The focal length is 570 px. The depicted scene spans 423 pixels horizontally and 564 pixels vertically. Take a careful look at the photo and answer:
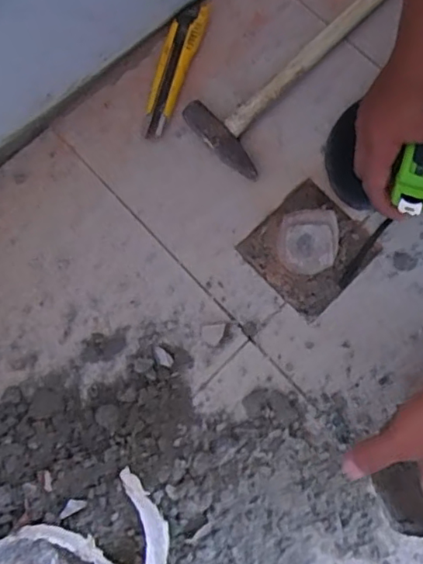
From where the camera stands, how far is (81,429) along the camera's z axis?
54.0 cm

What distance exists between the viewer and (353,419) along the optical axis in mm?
525

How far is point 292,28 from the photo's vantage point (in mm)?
589

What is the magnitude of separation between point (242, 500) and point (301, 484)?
51 mm

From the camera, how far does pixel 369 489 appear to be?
0.518 meters

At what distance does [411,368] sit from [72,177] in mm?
379

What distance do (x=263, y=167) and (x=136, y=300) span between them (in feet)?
0.585

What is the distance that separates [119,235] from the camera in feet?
1.866

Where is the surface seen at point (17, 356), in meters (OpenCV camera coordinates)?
(-0.176, 0.062, 0.564)

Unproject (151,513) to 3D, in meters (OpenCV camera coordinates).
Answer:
(-0.045, 0.180, 0.512)

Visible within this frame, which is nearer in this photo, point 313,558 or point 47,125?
point 313,558

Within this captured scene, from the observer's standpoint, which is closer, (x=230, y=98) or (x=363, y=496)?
(x=363, y=496)

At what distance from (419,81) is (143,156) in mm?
289

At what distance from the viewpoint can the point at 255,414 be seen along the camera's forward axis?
0.533 metres

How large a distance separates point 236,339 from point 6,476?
0.731ft

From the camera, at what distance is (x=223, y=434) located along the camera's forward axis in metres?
0.531

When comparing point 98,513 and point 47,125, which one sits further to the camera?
point 47,125

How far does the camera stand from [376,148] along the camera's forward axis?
0.442m

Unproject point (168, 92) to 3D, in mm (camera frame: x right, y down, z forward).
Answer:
(-46, -199, 574)

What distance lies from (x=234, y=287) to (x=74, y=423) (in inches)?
7.14

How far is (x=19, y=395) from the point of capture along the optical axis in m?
0.555
